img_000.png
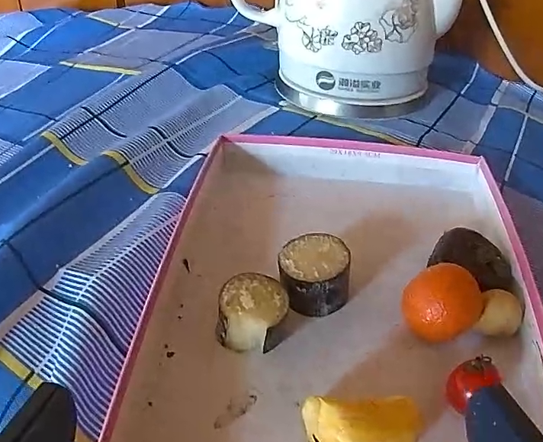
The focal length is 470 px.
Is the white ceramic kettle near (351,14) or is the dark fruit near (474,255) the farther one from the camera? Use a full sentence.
Of the white ceramic kettle near (351,14) and the dark fruit near (474,255), the more distant from the viewpoint is the white ceramic kettle.
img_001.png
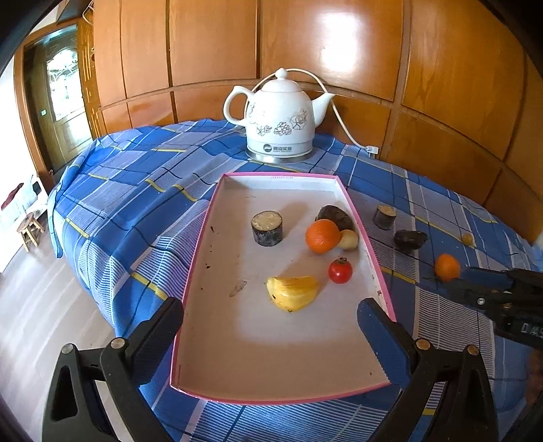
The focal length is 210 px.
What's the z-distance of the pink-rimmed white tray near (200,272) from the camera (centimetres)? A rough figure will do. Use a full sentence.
The pink-rimmed white tray near (200,272) has a depth from the camera of 22cm.
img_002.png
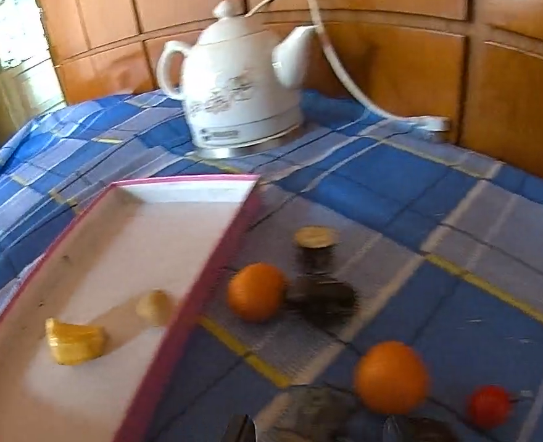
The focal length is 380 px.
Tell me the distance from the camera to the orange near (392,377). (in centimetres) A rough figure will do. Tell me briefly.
The orange near (392,377) lies at roughly 17cm from the camera.
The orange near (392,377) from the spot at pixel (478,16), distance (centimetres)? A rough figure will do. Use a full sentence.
As the crow flies, the orange near (392,377) to the spot at pixel (478,16) is 42cm.
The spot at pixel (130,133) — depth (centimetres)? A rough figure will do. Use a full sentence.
Along the camera's viewing axis, the spot at pixel (130,133) is 67cm out.
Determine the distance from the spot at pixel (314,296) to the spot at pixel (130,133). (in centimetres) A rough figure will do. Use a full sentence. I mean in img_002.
The estimated distance from the spot at pixel (130,133) to the spot at pixel (314,296) is 57cm.
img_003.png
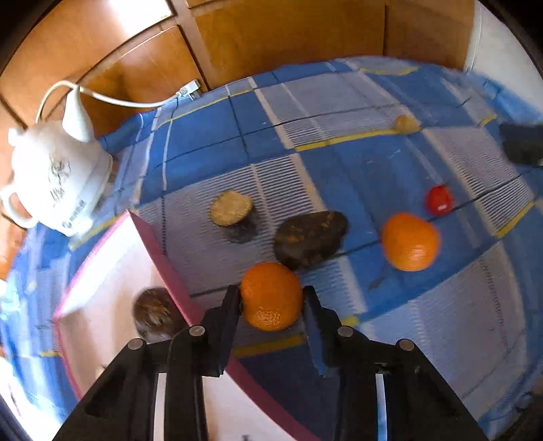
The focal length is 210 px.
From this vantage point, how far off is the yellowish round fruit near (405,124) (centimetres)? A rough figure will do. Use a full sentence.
The scene depth at the yellowish round fruit near (405,124) is 17cm.
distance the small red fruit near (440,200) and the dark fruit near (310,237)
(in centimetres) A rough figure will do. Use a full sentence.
The Euclidean distance from the small red fruit near (440,200) to the dark fruit near (310,237) measures 12cm.
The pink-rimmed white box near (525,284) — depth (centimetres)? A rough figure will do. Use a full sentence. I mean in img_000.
The z-distance from the camera to the pink-rimmed white box near (525,284) is 22cm.
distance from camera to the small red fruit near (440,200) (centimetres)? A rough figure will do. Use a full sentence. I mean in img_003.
From the look of it, the small red fruit near (440,200) is 13cm from the camera.
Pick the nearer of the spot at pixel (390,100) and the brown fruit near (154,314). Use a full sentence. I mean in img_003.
The spot at pixel (390,100) and the brown fruit near (154,314) differ in depth, and the closer of them is the brown fruit near (154,314).
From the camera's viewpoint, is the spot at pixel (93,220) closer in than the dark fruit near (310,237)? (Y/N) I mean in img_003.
N
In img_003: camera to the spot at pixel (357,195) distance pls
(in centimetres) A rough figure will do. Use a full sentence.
Along the camera's viewing axis, the spot at pixel (357,195) is 16cm out.
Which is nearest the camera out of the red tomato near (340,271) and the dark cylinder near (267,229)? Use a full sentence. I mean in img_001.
Comparing the red tomato near (340,271) with the dark cylinder near (267,229), the nearer to the camera is the red tomato.
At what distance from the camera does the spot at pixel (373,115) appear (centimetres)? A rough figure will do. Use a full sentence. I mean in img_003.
The estimated depth of the spot at pixel (373,115) from the camera is 20cm.
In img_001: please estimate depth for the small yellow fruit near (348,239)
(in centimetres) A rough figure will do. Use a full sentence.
The small yellow fruit near (348,239) lies at roughly 23cm from the camera.
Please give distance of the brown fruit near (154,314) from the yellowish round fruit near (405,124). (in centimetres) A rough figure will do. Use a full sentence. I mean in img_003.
The yellowish round fruit near (405,124) lies at a distance from the brown fruit near (154,314) of about 29cm.
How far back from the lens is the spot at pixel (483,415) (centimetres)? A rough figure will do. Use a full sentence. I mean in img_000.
Looking through the camera, the spot at pixel (483,415) is about 9cm away.
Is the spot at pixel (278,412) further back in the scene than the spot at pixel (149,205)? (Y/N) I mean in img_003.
N
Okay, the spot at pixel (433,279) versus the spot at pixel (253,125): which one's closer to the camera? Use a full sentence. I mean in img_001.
Looking at the spot at pixel (433,279) and the spot at pixel (253,125), what sits nearer the lens is the spot at pixel (433,279).
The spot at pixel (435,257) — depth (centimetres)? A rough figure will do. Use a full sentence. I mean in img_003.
Relative to the camera, the spot at pixel (435,257) sits at a depth of 13cm.
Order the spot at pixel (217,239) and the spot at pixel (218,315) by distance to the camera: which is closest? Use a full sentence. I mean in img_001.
In the depth comparison of the spot at pixel (217,239) and the spot at pixel (218,315), the closer one is the spot at pixel (218,315).
